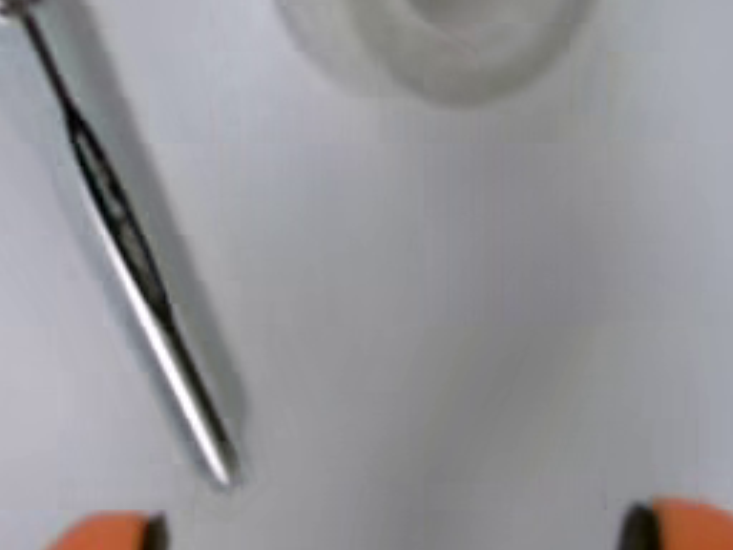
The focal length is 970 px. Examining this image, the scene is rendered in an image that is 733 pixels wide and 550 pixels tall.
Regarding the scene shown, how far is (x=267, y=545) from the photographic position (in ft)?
0.524

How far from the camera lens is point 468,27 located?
14.1 centimetres

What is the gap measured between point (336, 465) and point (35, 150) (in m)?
0.074

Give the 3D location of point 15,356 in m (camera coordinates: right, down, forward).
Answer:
(-0.047, 0.011, 0.127)

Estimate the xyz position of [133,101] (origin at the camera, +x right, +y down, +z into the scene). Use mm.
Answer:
(-31, -23, 127)

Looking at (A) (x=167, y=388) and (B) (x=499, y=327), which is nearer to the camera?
(A) (x=167, y=388)

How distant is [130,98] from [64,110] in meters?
0.014

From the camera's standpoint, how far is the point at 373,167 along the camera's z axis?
5.99 inches

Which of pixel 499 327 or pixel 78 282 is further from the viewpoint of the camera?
pixel 499 327

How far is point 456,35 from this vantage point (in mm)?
138

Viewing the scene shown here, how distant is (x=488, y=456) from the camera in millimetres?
183

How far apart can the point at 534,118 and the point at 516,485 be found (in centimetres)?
7.0

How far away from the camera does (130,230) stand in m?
0.123

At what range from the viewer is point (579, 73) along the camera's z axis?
17.2 cm

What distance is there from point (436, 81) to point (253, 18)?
1.05 inches

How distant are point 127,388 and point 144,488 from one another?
0.017 meters

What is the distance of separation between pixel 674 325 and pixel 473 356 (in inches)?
2.05

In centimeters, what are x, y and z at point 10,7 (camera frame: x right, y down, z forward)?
(-4.0, -3.0, 10.8)

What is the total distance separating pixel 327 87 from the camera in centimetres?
14.4

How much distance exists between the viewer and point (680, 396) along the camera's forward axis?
0.691 ft
